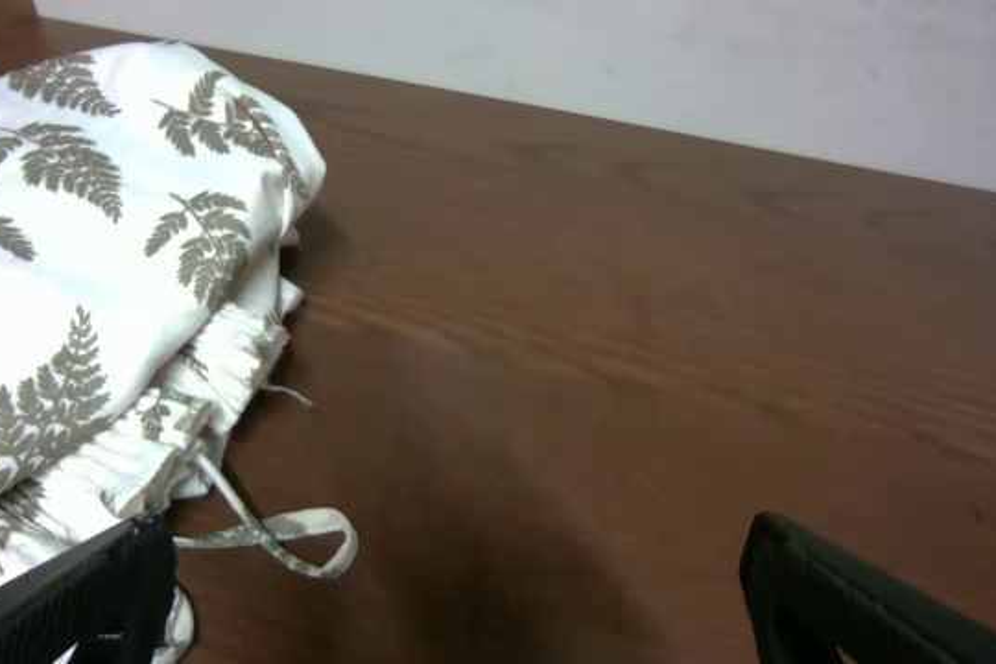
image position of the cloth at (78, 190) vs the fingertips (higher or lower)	higher
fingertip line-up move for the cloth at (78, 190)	151 millimeters to the left; 17 millimeters up
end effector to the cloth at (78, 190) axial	173 millimeters
